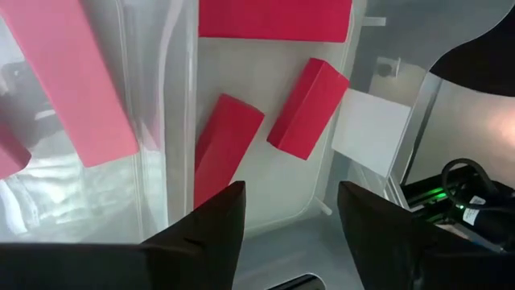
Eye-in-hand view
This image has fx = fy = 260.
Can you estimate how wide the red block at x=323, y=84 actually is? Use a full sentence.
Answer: The breadth of the red block at x=323, y=84 is about 3.2 cm.
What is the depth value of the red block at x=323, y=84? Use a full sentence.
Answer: The distance between the camera and the red block at x=323, y=84 comes out to 16.8 cm.
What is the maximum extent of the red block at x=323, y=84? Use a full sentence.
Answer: The object referred to as the red block at x=323, y=84 is roughly 6.2 cm long.
